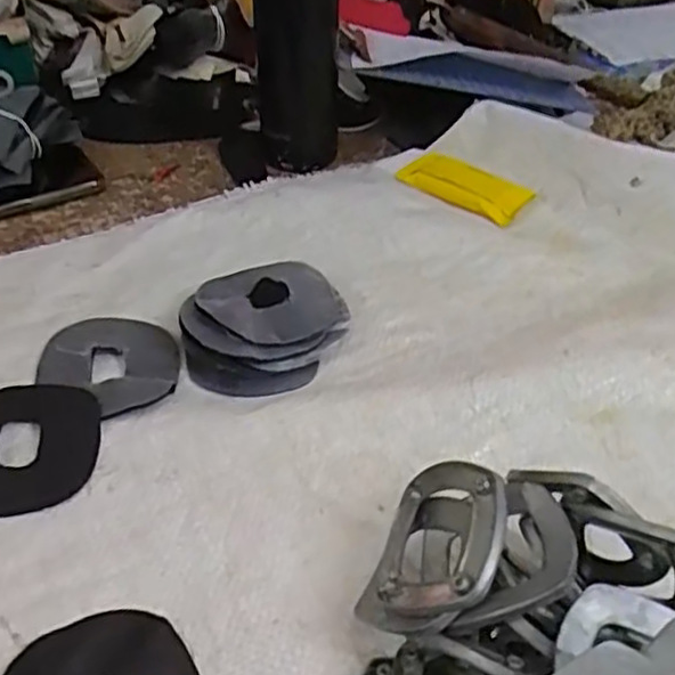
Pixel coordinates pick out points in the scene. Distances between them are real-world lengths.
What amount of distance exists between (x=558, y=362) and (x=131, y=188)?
35.5 centimetres

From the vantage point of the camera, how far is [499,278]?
0.51 metres

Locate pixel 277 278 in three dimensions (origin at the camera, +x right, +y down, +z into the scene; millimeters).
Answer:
(-37, -36, 464)

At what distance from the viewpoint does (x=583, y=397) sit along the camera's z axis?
0.42 meters

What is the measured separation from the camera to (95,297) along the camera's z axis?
477mm

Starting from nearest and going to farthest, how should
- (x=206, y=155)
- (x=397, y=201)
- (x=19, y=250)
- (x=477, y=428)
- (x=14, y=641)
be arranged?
1. (x=14, y=641)
2. (x=477, y=428)
3. (x=19, y=250)
4. (x=397, y=201)
5. (x=206, y=155)

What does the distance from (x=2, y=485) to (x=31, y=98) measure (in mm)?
382

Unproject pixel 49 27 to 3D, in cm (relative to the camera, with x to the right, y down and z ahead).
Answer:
(-28.8, -30.9, 72.5)

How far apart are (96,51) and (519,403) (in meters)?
0.56

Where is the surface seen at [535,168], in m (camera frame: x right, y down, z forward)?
(0.157, -0.135, 0.602)

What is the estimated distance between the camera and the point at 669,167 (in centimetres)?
56.2

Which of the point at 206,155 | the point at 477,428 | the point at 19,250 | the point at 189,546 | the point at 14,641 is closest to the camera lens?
the point at 14,641

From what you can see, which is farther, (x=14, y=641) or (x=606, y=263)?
(x=606, y=263)

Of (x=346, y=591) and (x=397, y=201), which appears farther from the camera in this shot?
(x=397, y=201)

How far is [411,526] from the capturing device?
33.0 cm

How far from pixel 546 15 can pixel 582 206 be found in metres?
0.35

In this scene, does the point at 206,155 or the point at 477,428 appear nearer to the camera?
the point at 477,428

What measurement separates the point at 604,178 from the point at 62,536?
0.45 metres

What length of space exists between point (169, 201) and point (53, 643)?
14.08 inches

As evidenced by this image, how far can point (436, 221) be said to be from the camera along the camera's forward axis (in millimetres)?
556

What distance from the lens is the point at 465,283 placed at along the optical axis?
50.7 centimetres

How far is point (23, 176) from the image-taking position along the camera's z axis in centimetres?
55.2

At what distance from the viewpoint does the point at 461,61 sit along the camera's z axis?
0.65 meters
